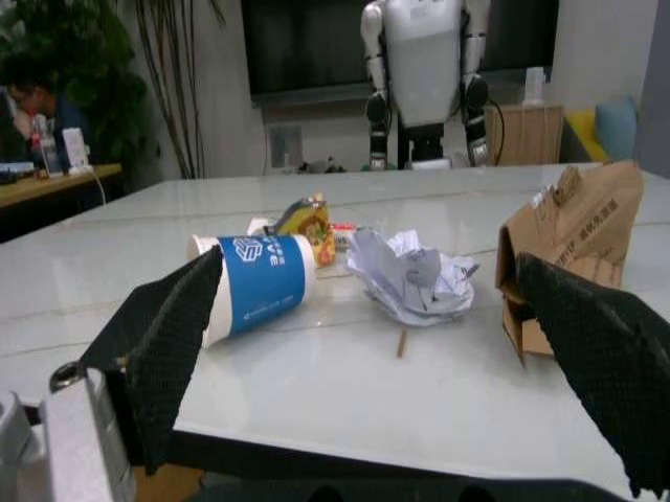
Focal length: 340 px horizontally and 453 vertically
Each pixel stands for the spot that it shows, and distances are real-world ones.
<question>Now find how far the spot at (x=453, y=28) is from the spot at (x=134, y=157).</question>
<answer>Approximately 267.9 cm.</answer>
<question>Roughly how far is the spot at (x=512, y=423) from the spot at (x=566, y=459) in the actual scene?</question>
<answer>It comes to 3.0 cm.</answer>
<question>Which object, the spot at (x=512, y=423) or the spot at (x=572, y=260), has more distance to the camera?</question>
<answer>That's the spot at (x=572, y=260).</answer>
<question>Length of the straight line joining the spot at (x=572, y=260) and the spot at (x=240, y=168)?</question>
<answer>About 263.6 cm.</answer>
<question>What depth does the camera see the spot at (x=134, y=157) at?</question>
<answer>About 272.0 cm from the camera.</answer>
